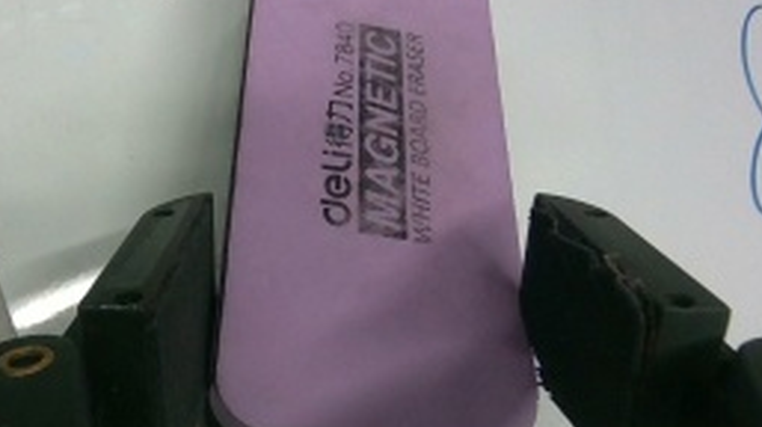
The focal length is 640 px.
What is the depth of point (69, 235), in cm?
12.5
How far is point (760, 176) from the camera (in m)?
0.172
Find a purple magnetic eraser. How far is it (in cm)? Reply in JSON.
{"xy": [375, 366], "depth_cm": 9.0}
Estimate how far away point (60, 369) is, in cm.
6.5
